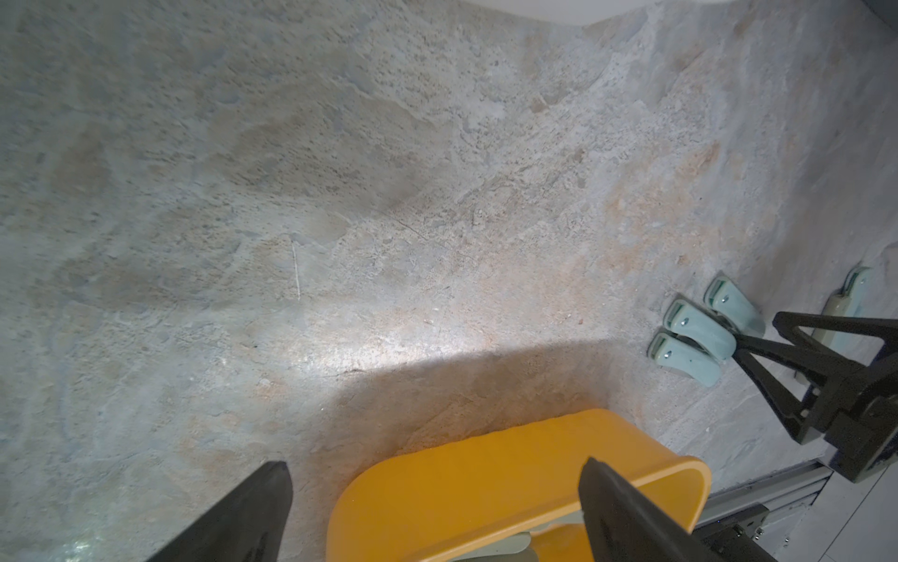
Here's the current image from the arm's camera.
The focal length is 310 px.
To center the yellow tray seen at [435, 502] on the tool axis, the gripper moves 1mm left and 61mm down.
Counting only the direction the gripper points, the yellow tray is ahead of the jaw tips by 29mm.
